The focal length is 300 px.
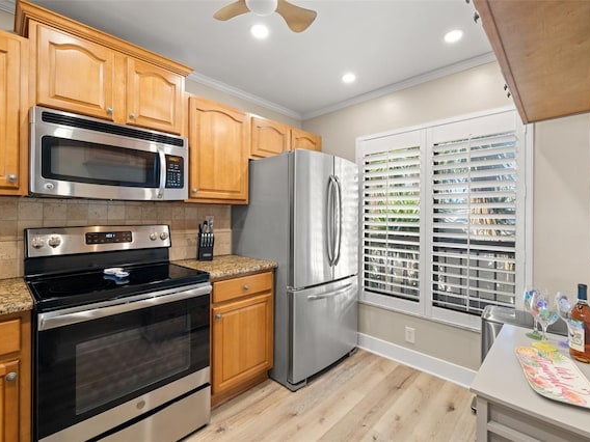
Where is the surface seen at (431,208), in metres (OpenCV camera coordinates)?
(1.17, -0.11, 2.50)

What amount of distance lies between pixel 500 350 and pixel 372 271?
1644mm

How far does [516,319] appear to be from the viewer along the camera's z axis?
74.1 inches

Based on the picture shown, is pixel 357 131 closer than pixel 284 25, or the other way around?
pixel 284 25

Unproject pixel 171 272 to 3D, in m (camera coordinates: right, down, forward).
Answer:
(-0.82, 0.35, 2.02)

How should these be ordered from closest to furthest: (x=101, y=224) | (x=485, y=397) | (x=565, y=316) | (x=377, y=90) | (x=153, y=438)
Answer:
(x=485, y=397), (x=565, y=316), (x=153, y=438), (x=101, y=224), (x=377, y=90)

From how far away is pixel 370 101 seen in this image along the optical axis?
300cm

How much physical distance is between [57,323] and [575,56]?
2.38m

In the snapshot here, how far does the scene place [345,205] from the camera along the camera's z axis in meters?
2.75

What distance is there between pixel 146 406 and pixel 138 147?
5.06 ft

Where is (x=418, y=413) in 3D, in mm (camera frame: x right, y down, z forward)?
(856, 1336, 2033)

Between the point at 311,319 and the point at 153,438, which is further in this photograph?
the point at 311,319

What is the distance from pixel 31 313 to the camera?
4.49ft

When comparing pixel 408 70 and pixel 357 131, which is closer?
pixel 408 70

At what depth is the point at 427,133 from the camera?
2551mm

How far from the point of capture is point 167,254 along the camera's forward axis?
8.00 feet

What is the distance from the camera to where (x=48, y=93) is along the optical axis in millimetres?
1664

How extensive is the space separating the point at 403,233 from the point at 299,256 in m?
1.02

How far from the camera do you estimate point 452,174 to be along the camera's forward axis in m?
2.38

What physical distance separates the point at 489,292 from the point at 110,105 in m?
2.89

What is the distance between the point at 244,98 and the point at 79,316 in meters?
2.46

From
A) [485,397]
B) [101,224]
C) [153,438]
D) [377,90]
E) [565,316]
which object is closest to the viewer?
[485,397]

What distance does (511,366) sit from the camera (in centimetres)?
117
